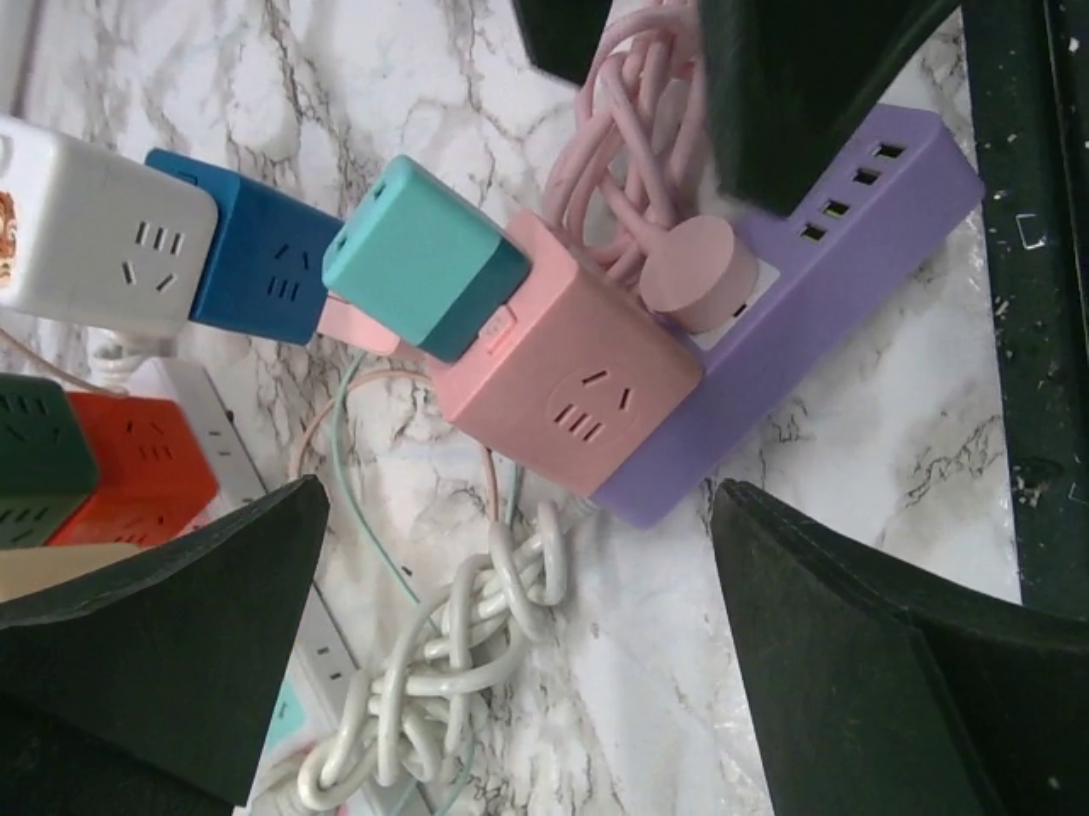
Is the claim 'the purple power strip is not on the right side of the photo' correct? No.
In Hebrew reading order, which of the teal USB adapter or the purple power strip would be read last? The teal USB adapter.
